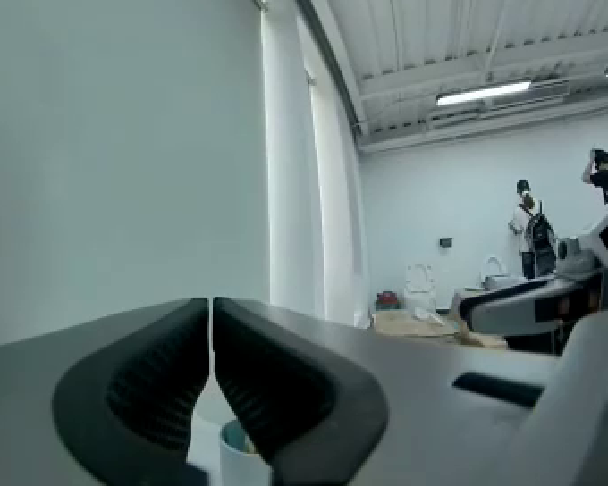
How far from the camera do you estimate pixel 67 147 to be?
333 millimetres

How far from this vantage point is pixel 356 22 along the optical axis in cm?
194.5

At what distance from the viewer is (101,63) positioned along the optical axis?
36.9 cm

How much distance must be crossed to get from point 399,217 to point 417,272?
2.764 feet

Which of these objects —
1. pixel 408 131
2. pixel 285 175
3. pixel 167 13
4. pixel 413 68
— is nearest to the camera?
pixel 167 13

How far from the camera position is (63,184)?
0.337m

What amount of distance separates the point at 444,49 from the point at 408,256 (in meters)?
2.816

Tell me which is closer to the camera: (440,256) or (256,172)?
(256,172)

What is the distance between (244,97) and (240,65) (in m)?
0.163

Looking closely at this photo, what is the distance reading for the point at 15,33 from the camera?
0.182m

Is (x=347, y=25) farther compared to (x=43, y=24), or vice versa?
(x=347, y=25)

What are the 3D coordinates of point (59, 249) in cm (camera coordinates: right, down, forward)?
(-39.8, 3.7, 34.2)

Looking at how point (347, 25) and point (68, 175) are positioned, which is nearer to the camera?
point (68, 175)

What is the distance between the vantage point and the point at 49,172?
1.008ft

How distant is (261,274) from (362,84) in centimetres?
271.1

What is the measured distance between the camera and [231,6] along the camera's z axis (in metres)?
0.943

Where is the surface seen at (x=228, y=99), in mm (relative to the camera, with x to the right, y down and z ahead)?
(-267, -542, 898)

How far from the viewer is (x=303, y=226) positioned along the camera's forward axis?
1276 millimetres

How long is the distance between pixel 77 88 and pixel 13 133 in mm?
167

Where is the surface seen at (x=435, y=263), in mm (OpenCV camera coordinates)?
(1952, 358, 4213)

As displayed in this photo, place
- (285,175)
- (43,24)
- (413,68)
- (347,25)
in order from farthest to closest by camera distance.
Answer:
(413,68), (347,25), (285,175), (43,24)

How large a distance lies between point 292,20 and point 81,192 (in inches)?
65.69

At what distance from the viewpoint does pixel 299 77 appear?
4.418 feet
